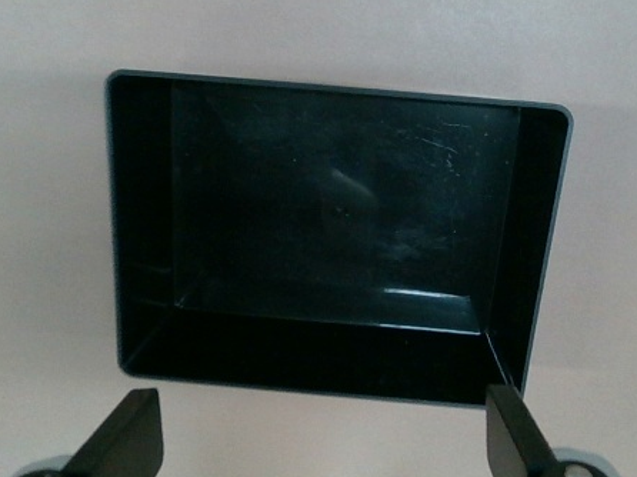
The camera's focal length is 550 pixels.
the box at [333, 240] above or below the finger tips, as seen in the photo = above
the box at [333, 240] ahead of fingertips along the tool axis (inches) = 14
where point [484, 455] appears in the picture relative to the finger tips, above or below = below
